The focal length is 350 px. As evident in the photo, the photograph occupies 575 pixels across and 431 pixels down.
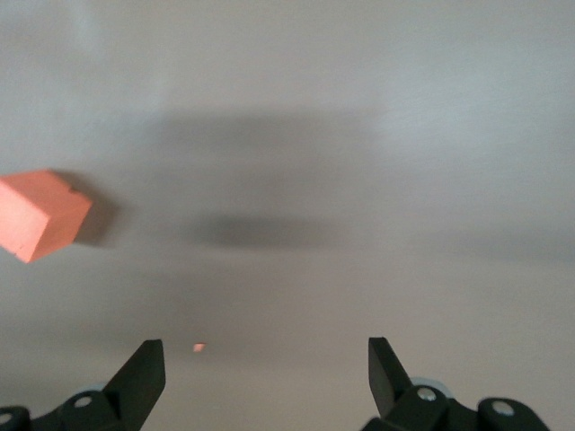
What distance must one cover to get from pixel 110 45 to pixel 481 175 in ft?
1.228

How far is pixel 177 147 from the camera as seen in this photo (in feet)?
1.157

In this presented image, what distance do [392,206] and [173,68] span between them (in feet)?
0.816

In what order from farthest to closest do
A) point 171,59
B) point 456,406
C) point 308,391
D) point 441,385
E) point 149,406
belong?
1. point 308,391
2. point 441,385
3. point 171,59
4. point 149,406
5. point 456,406

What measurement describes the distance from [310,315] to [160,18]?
33.1cm

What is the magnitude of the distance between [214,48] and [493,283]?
1.144 feet

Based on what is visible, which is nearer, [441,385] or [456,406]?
[456,406]

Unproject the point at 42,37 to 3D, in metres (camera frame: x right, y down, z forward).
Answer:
(-0.249, -0.181, 0.347)

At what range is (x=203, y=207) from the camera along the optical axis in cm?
36.4

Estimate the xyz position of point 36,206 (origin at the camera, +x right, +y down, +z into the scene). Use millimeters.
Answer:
(-236, -10, 320)

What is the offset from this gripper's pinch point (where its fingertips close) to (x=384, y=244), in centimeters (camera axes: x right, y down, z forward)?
(10.4, -3.2, 17.9)

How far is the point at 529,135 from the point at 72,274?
1.644ft

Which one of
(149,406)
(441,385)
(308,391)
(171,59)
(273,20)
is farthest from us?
(308,391)

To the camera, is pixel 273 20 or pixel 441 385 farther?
pixel 441 385

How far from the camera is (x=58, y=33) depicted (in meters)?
0.343

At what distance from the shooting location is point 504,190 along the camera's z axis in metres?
0.313

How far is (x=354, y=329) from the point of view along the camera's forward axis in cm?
37.0

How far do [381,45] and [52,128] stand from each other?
0.346 meters

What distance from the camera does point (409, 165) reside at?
321 millimetres

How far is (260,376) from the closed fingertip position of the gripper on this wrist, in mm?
273

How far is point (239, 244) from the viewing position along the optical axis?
36.8 centimetres

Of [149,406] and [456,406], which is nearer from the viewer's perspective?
[456,406]

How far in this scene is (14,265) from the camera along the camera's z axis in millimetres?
421

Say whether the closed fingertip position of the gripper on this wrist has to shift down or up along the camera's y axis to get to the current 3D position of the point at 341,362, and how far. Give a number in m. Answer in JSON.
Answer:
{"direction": "down", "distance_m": 0.101}

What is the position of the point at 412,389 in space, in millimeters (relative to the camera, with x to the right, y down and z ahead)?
(39, 54, 109)

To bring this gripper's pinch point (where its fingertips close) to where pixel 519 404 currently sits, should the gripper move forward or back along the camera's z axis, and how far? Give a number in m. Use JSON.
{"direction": "back", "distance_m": 0.068}

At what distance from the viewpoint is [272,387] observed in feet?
1.329
